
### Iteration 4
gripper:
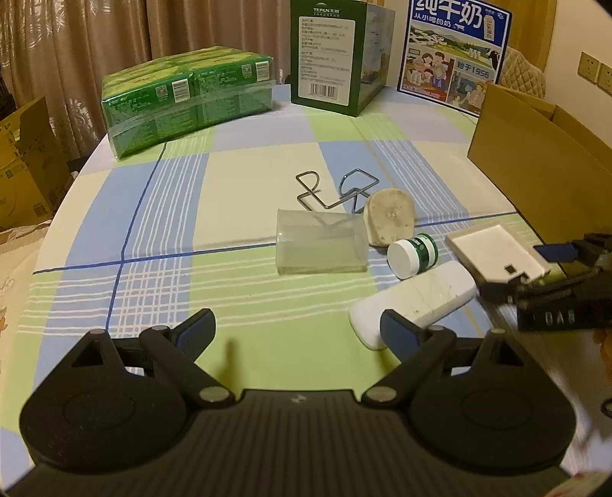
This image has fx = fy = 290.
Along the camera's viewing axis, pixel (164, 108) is 33.6 centimeters out.
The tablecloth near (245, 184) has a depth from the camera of 30.7 centimeters.
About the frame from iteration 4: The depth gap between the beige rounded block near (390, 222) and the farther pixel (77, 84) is 71.3 centimeters.
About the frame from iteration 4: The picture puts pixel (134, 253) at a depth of 23.7 centimeters.

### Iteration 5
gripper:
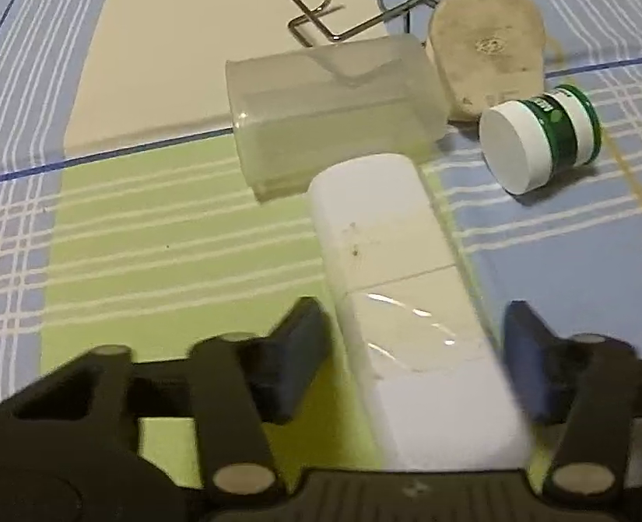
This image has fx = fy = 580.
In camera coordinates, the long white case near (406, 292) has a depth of 15.5 centimeters.
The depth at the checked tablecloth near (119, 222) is 20.7 centimeters.
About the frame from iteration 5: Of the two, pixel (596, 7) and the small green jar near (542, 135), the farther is pixel (596, 7).
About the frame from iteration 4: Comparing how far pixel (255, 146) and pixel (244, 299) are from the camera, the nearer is pixel (244, 299).
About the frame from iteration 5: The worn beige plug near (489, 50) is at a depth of 19.4 centimeters.
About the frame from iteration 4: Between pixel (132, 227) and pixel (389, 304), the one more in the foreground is pixel (389, 304).
